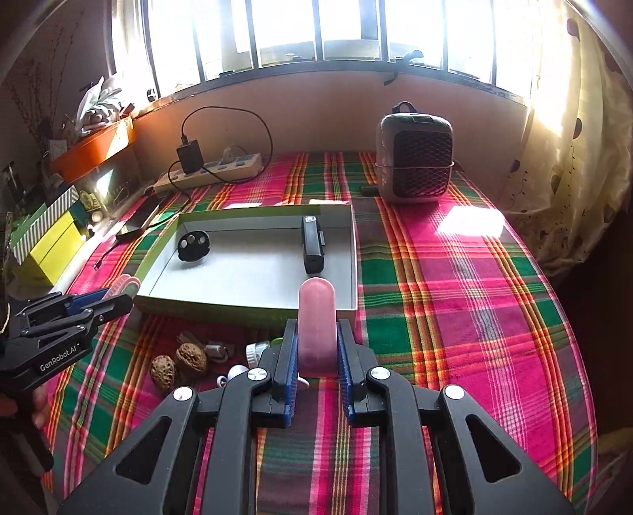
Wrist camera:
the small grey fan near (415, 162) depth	0.283 m
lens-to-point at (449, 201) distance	0.345 m
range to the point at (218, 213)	0.300 m
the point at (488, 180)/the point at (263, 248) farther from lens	the point at (488, 180)
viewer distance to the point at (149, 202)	0.421 m
